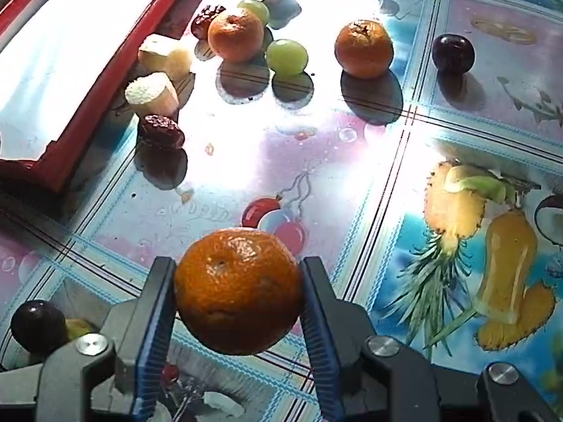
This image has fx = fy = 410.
<question>What's the camera depth reading for the orange @ <237, 282>? No need to be exact.</question>
<answer>Roughly 4 inches</answer>
<question>Could a parallel gripper set to 0.9 inches close around the orange @ <237, 282>?</question>
<answer>No</answer>
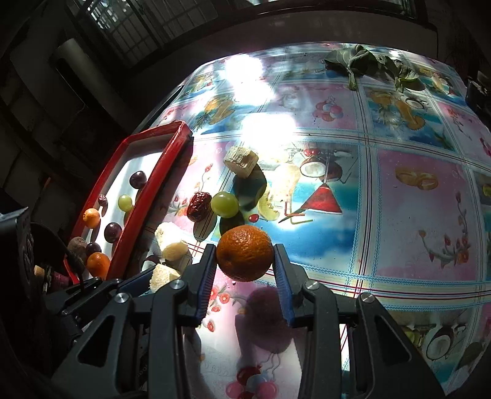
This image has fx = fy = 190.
<question>What's the camera depth reading for the red date @ <198, 208>? No need to be exact.</question>
<answer>Roughly 7 inches</answer>
<question>Could a parallel gripper set to 2 inches close around the green grape @ <224, 204>?</question>
<answer>Yes</answer>
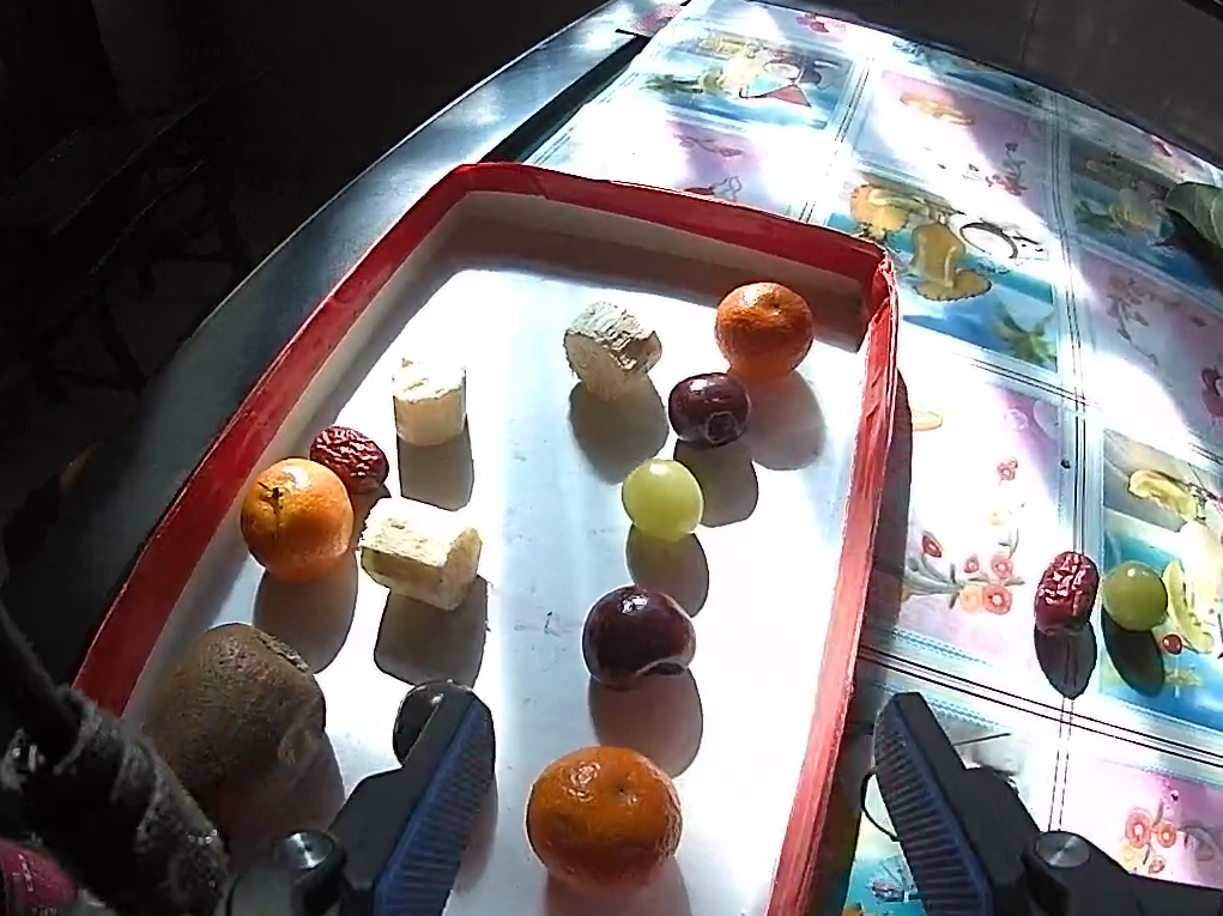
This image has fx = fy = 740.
<question>What's the camera depth reading for the red-rimmed tray? No need to be exact.</question>
<answer>Roughly 12 inches</answer>
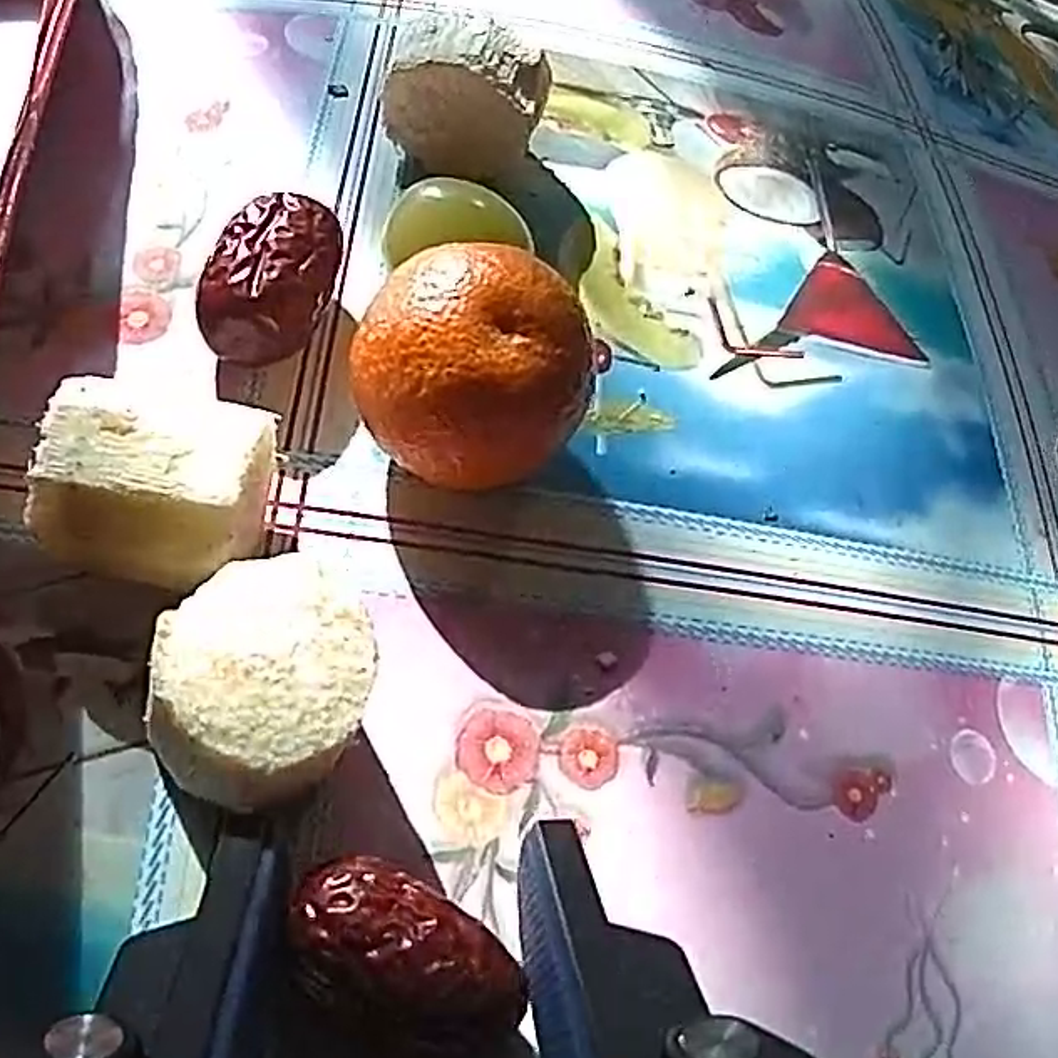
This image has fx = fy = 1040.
<question>What's the camera depth reading for the mandarin @ <474, 342>? No need to be exact.</question>
<answer>Roughly 5 inches</answer>
